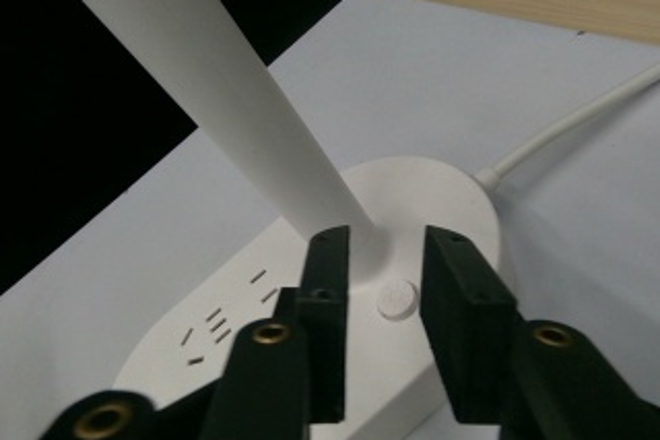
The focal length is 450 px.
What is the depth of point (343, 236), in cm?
10.1
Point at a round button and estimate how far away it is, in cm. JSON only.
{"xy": [397, 298], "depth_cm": 15.1}
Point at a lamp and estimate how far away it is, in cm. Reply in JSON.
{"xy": [390, 189], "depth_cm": 18.3}
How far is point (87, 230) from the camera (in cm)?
34.8
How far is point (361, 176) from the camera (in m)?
0.195
